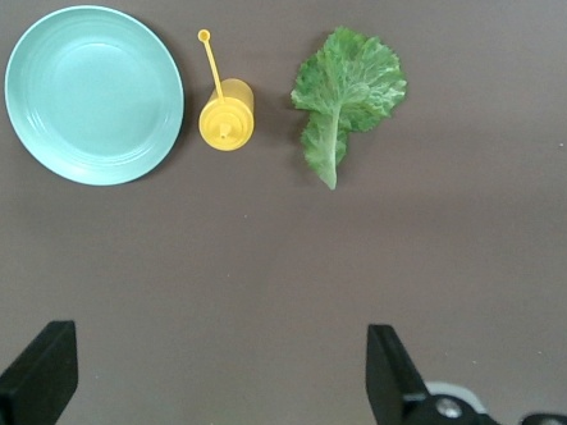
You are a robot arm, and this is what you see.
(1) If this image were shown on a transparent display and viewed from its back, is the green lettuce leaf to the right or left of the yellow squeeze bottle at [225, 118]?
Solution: Left.
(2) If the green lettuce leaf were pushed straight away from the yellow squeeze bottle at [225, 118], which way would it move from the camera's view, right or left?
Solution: Right.
